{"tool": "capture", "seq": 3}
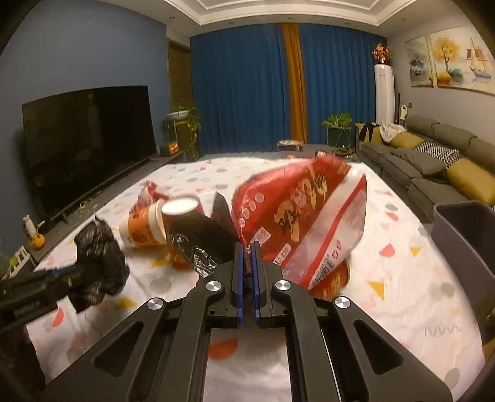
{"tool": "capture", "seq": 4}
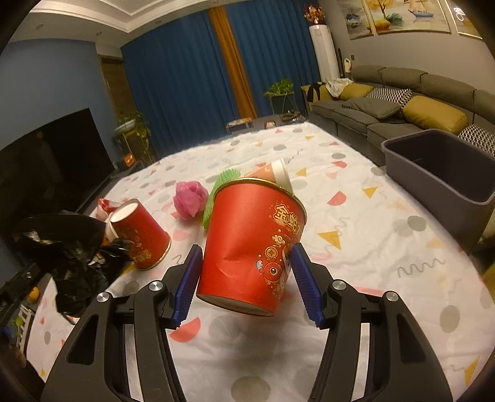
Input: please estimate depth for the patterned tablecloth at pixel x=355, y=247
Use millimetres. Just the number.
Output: 185
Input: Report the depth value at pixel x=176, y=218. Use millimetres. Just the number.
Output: 321
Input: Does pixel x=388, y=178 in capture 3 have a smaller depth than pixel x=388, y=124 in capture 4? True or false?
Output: False
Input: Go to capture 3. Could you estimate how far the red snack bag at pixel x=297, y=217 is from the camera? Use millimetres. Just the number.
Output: 138
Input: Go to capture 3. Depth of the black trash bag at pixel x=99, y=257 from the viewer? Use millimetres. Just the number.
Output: 130
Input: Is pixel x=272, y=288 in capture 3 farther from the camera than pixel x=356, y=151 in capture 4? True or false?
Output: False
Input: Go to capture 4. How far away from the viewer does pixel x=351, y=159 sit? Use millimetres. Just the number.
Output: 336
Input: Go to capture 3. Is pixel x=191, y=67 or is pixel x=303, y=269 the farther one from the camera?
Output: pixel x=191, y=67
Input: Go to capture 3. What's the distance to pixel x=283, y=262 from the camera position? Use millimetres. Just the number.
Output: 131
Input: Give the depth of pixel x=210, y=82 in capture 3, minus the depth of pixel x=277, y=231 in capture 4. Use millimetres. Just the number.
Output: 2669
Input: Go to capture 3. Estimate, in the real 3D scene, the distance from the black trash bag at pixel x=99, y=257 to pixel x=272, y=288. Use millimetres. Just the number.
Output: 154
